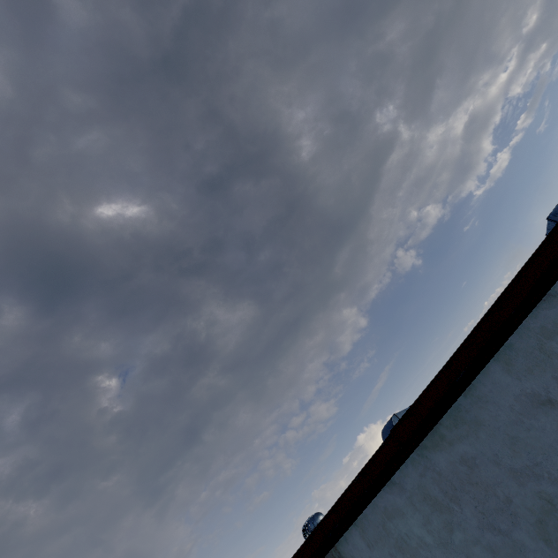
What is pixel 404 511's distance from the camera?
301 cm

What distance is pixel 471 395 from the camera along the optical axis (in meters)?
2.78

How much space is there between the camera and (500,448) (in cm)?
258

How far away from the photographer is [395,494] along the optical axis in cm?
309

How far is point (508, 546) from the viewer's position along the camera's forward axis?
2438 mm

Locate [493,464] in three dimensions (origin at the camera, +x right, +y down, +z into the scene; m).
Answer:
(1.98, 1.72, 2.59)

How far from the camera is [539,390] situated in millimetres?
2465

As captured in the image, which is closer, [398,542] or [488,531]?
[488,531]

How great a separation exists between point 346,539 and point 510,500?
1917 millimetres

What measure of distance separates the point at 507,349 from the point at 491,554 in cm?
182

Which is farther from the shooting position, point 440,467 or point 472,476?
point 440,467

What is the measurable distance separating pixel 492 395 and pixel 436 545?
5.26 ft

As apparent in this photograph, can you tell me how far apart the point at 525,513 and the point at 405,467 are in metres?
0.99

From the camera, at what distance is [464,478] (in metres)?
2.71

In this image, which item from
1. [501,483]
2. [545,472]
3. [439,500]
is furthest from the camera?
[439,500]

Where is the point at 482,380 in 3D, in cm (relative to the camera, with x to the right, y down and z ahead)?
(199, 99, 274)

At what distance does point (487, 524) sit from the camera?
2552 millimetres

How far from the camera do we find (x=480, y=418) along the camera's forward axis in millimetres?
2705

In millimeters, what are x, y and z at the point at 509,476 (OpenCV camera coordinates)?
(2063, 1764, 2506)

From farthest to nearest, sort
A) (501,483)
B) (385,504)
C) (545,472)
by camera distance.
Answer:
(385,504) → (501,483) → (545,472)

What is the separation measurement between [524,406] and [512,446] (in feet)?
1.23

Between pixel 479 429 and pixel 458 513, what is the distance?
2.74ft
